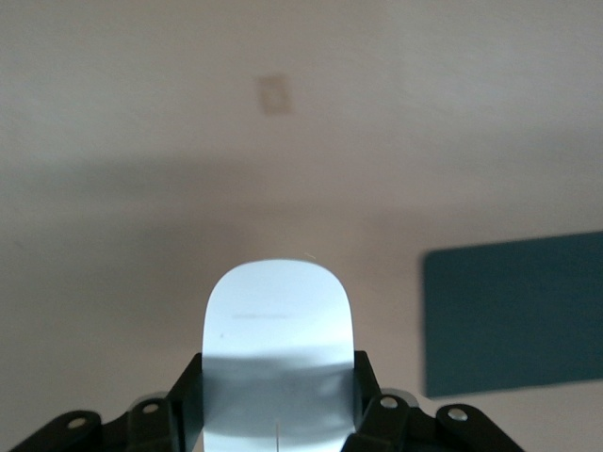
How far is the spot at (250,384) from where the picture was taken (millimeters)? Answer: 139 millimeters
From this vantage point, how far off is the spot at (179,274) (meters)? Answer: 0.322 meters
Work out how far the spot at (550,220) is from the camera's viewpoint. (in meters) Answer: 0.320 meters
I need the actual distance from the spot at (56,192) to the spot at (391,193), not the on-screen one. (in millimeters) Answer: 279 millimeters
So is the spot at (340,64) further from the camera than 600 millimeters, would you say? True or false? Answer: false
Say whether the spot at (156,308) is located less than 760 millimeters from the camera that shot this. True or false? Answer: true
